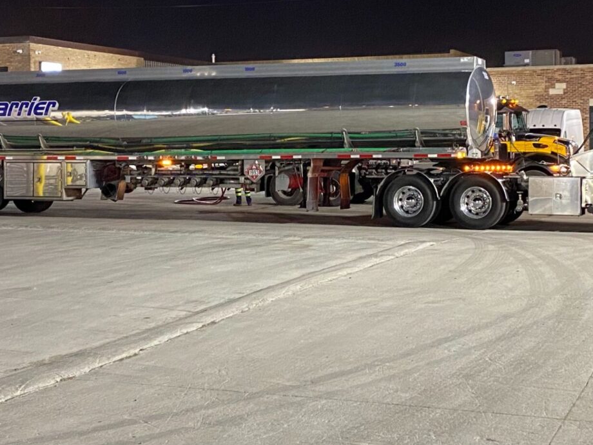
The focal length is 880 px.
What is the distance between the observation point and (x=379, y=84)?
1804cm

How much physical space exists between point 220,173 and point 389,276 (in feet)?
32.0

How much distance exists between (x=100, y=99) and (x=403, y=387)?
51.0 feet

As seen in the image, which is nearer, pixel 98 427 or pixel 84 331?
pixel 98 427

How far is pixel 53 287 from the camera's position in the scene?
10.7 meters

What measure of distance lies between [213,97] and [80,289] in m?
9.56

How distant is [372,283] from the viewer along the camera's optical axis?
10.7m

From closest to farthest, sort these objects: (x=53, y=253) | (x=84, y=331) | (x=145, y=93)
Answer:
1. (x=84, y=331)
2. (x=53, y=253)
3. (x=145, y=93)

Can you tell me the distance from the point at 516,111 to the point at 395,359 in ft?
60.2

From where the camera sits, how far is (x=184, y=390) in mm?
6523

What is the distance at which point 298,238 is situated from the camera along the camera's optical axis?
15.3 m

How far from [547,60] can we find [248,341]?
35016mm

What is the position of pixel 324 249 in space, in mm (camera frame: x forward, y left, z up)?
(13837, -440, -415)

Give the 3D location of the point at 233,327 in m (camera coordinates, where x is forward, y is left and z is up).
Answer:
(8.54, 0.59, -1.00)

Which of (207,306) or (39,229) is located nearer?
(207,306)

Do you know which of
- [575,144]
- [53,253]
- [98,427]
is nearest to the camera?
[98,427]

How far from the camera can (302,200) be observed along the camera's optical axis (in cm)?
2109

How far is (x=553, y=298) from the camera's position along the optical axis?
9659 millimetres

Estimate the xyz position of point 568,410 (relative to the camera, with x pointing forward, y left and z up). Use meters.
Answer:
(5.85, -1.81, -1.25)

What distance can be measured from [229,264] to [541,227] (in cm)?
830

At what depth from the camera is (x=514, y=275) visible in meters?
11.2

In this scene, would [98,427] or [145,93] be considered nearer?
[98,427]

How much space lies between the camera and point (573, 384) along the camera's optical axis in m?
6.45
